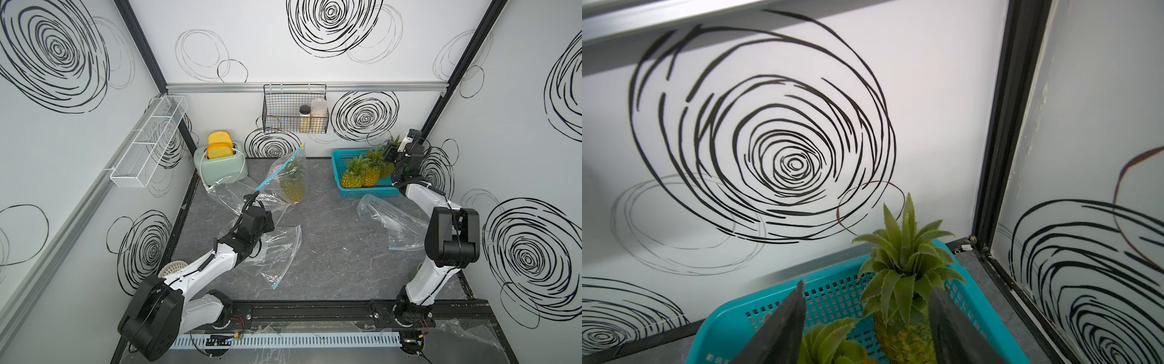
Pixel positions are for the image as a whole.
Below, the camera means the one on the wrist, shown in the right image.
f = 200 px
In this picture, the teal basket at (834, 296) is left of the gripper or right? My answer: left.
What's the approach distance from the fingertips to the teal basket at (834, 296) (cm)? 14.2 centimeters ahead.
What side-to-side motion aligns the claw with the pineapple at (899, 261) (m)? 0.030 meters right, approximately.
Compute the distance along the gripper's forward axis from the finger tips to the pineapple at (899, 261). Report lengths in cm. 7.8 centimeters or so.
